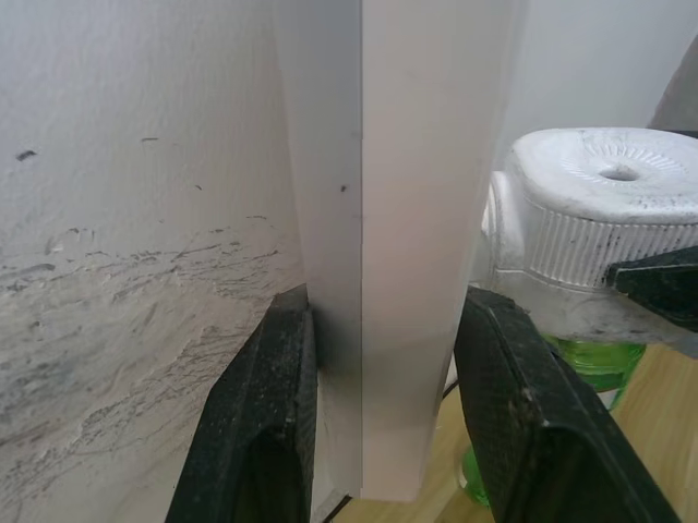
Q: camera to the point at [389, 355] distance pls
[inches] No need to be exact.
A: 3 in.
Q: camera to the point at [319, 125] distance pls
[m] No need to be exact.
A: 0.06 m.
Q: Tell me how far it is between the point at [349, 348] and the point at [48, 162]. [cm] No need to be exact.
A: 8 cm.
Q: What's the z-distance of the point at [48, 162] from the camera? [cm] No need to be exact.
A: 10 cm.
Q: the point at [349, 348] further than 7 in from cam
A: No.
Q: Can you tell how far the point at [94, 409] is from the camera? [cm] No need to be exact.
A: 14 cm.
